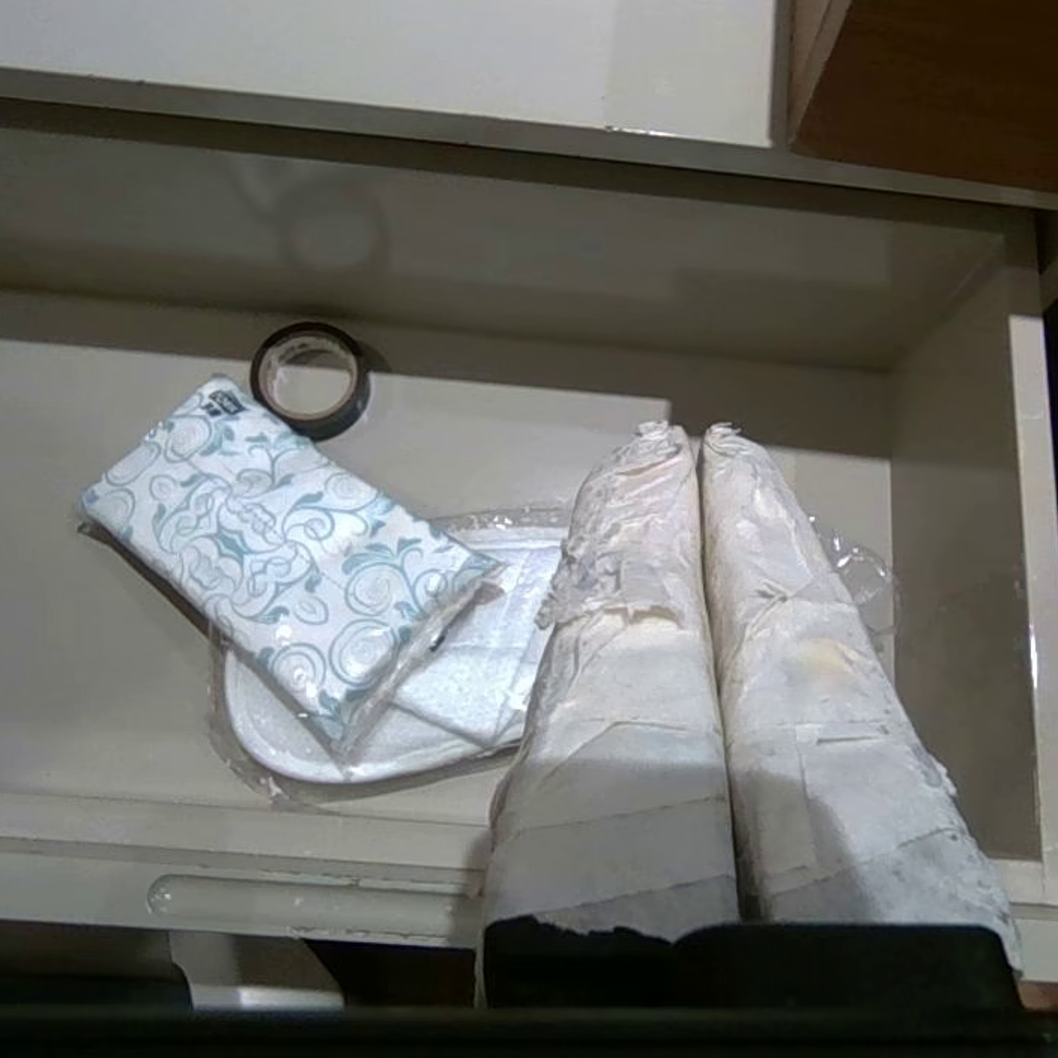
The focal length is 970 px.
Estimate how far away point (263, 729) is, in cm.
45.0
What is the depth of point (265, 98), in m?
0.36
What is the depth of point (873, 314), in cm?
48.8
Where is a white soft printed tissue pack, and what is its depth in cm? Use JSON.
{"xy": [326, 582], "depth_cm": 43.5}
